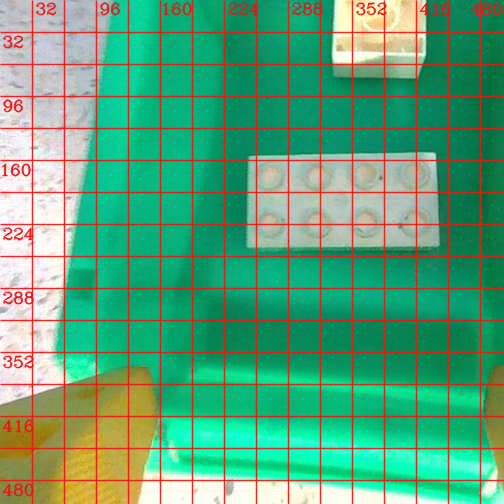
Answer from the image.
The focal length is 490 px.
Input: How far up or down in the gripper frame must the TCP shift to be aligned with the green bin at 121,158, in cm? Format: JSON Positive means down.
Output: {"down_cm": -3.4}
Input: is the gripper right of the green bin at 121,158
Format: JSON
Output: {"estimate": true}
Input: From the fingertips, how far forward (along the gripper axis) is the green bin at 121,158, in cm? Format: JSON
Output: {"estimate_cm": 3.6}
